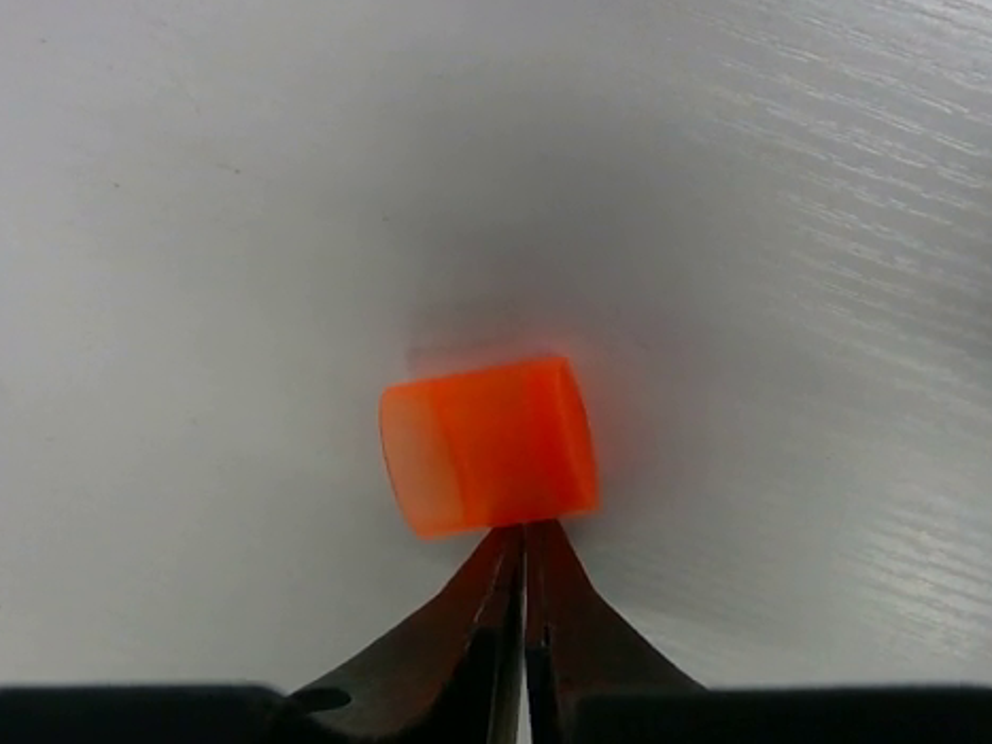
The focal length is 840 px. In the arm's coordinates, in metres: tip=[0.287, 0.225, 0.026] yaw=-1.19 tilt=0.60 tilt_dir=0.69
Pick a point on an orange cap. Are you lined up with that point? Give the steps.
Orange cap: pixel (489, 445)
Going straight down, the gripper lands at: (532, 529)
Offset right in the image ≈ -0.004 m
Offset up in the image ≈ 0.021 m
Image right, in the arm's axes = (cos(yaw), sin(yaw)) = (cos(-1.19), sin(-1.19)) = (0.372, -0.928)
Image up, in the arm's axes = (-sin(yaw), cos(yaw)) = (0.928, 0.372)
Move = offset right × image right + offset up × image up = -0.004 × (0.372, -0.928) + 0.021 × (0.928, 0.372) = (0.018, 0.012) m
Goal = tip + move = (0.287, 0.225) + (0.018, 0.012) = (0.305, 0.237) m
Length of the move = √(0.018² + 0.012²) = 0.022 m
Lined up (within 0.02 m)? 0.022 ≥ 0.02, so no
